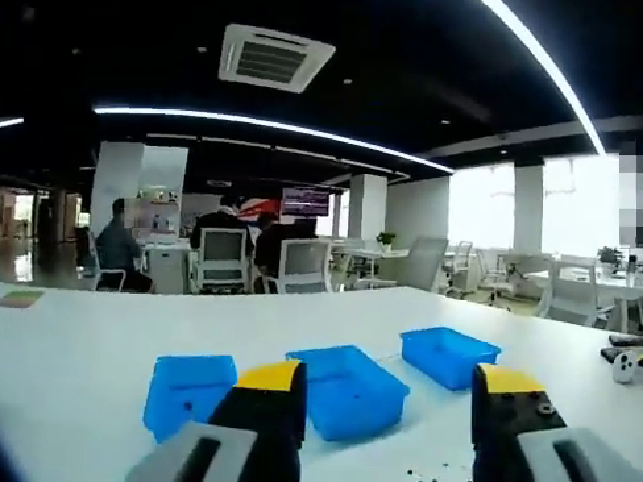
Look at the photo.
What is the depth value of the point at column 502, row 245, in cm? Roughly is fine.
414 cm
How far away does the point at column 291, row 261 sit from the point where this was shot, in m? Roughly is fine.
2.32 m
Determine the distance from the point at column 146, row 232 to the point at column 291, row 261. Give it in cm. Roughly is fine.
239 cm
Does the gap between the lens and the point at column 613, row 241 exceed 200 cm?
yes
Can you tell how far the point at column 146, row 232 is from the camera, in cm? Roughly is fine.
327 cm
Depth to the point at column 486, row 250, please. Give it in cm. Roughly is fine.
424 cm
